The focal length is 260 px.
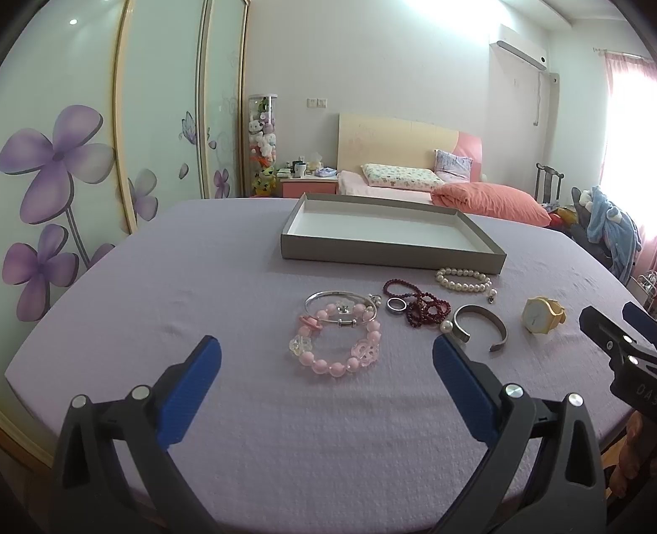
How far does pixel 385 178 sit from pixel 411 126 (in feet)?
2.386

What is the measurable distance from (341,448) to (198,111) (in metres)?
1.693

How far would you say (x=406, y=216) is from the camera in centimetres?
50.1

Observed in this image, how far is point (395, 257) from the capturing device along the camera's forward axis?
0.326 m

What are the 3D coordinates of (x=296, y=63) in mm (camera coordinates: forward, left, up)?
(1751, 280, 1815)

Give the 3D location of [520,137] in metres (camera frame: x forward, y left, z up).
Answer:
(2.066, -2.210, 1.494)

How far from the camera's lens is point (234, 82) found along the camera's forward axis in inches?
64.63

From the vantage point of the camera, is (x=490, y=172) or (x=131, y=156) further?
(x=490, y=172)

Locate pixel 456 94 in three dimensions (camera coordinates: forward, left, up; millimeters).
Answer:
(1891, -1262, 1704)

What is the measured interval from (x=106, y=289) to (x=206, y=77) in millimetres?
1524

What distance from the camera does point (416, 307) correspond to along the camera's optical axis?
0.259 metres

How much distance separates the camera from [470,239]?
1.394 feet

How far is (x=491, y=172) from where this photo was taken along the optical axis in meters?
2.296

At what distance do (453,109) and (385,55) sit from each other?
0.848 meters

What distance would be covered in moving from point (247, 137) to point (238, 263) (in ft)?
6.996

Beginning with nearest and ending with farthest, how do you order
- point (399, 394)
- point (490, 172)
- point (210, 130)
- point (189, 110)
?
1. point (399, 394)
2. point (189, 110)
3. point (210, 130)
4. point (490, 172)

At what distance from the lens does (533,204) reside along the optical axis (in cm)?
119.3

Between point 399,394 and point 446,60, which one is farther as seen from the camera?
point 446,60

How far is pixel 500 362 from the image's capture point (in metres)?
0.195

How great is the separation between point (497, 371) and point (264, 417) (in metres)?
0.203

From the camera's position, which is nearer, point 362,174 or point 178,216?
point 178,216

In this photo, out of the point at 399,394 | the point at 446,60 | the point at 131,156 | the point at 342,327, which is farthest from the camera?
the point at 446,60

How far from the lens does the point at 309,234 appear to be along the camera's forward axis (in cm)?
40.4
